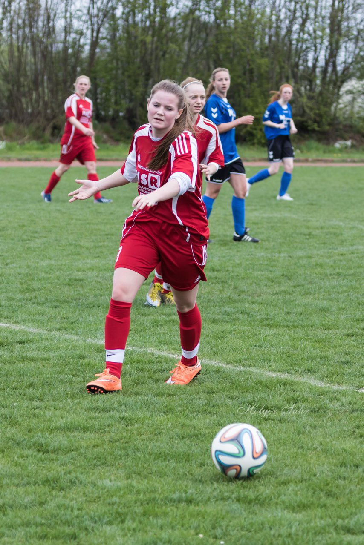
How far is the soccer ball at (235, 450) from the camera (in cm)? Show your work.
Edge pixels: (210, 450), (267, 450)
True size ≈ 22.8 cm
Size in pixels = 267 − 210 = 57 px
Focal length ≈ 1370 px
Depth = focal length × true size ÷ size in pixels = 1370 × 22.8 ÷ 57 = 548.0 cm
